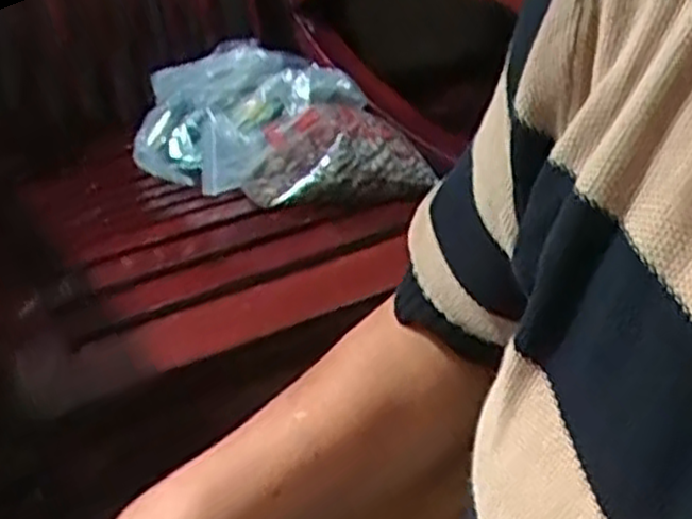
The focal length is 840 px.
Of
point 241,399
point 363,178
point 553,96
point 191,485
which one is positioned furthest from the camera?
point 363,178

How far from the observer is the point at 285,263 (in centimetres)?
76.7

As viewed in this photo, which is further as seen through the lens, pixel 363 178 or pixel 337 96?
pixel 337 96

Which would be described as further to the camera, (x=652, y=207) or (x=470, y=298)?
(x=470, y=298)

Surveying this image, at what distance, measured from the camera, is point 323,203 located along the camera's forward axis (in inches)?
32.38

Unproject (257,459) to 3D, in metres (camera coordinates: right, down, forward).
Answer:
(-0.039, 0.089, 0.373)

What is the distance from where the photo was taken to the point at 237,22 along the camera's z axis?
104.3 cm

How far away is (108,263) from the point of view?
761mm

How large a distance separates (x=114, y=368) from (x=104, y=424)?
4.4 cm

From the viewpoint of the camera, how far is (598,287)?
0.816 feet

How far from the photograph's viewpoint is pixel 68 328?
68.4cm

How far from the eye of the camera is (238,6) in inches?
41.04

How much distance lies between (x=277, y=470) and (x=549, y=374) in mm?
150

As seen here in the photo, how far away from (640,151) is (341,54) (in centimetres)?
83.9

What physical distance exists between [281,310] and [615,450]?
0.508 meters

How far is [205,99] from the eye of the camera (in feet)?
3.036

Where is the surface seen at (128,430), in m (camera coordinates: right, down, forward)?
(-0.171, 0.134, 0.654)

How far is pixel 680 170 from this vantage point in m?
0.230

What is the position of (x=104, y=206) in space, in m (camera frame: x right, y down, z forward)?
(-0.252, -0.055, 0.869)

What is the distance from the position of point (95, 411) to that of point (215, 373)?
9.8cm

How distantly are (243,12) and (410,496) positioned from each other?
30.00 inches

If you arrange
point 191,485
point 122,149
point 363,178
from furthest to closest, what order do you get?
1. point 122,149
2. point 363,178
3. point 191,485

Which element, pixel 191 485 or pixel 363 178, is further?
pixel 363 178
